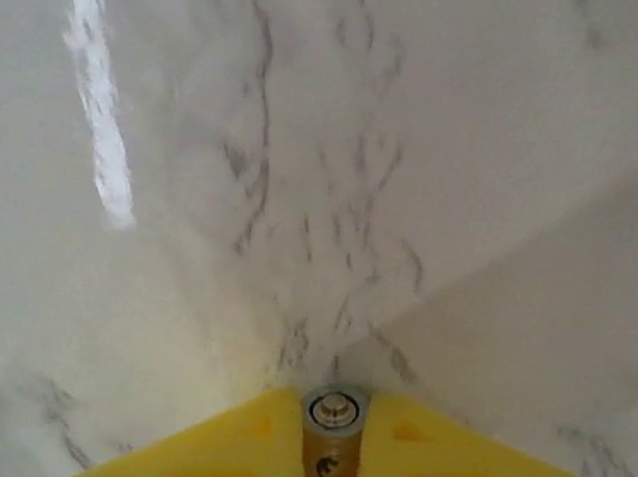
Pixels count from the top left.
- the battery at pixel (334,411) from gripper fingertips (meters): 0.007
